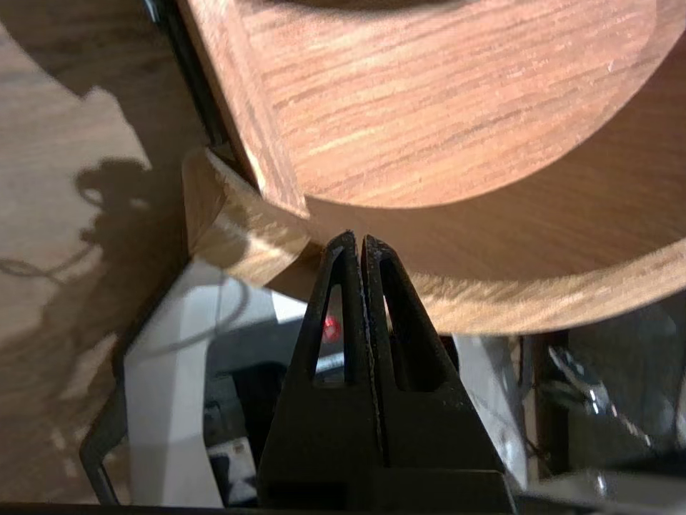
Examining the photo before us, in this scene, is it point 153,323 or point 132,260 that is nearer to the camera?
point 153,323

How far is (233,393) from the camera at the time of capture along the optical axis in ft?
1.827

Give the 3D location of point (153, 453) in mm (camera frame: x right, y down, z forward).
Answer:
(-219, 225, 518)

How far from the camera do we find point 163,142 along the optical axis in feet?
2.044

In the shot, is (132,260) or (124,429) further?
(132,260)

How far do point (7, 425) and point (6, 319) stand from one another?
0.188 m

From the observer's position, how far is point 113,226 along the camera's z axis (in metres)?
0.643

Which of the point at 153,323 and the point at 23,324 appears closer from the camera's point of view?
the point at 153,323

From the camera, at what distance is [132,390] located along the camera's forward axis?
493mm

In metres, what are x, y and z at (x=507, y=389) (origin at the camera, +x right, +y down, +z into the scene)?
(0.215, 0.173, 0.616)

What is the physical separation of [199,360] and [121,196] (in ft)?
0.921

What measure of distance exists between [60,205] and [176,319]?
0.280m

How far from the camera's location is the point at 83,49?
0.557 meters

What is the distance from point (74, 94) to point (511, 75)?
55.7 centimetres

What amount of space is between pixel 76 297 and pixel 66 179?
6.94 inches

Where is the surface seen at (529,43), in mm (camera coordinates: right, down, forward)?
(91, -104, 229)

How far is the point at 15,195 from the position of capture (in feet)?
1.932

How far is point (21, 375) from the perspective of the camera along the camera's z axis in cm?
67.6

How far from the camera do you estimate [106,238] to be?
0.646 m

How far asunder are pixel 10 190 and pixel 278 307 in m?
0.399

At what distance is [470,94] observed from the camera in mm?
225
